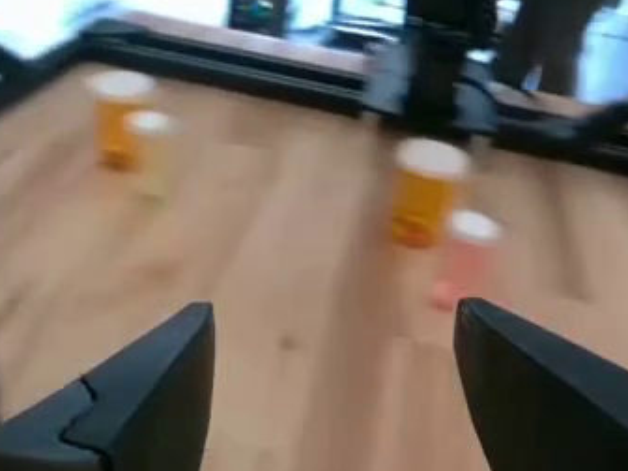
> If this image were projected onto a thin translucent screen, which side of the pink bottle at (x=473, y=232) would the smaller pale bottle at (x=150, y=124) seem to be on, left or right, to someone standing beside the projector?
left
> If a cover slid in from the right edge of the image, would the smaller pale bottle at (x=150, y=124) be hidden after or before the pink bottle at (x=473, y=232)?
after
